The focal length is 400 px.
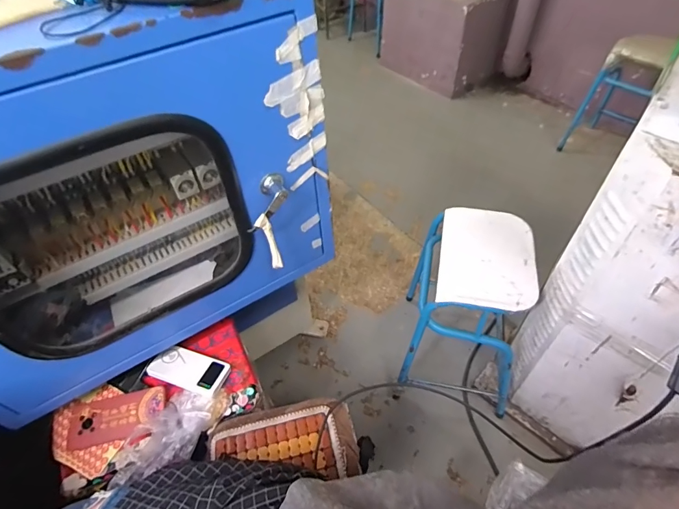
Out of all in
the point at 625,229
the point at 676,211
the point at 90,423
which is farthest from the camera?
the point at 90,423

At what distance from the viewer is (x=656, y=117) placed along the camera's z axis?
2.002ft

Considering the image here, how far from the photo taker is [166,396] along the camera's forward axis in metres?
0.76

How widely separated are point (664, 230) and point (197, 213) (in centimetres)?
78.4

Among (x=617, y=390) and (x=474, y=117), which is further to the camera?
(x=474, y=117)

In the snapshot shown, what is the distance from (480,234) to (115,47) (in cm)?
87.1

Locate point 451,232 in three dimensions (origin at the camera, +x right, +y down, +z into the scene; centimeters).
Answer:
(29.3, -5.7, 104.8)

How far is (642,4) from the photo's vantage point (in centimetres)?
193.6

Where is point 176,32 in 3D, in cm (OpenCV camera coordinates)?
(-17.9, -24.3, 44.0)

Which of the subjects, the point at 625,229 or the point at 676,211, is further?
the point at 625,229

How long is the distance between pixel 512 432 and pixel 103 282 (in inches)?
45.66

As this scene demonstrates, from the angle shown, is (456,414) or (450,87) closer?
(456,414)

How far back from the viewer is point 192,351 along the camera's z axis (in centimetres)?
81.2

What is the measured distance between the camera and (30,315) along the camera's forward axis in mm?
764

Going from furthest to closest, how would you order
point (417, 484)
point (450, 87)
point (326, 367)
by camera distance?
point (450, 87) > point (326, 367) > point (417, 484)

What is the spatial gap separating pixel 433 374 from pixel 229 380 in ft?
2.50

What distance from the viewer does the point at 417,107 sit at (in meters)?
2.65

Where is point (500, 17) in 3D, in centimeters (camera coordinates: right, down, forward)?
(93.3, -137.8, 232.8)

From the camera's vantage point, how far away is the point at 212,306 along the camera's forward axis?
0.77 m

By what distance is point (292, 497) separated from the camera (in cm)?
38.8

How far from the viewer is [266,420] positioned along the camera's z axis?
28.42 inches

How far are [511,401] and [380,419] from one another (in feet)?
1.30

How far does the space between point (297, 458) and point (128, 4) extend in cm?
68.7
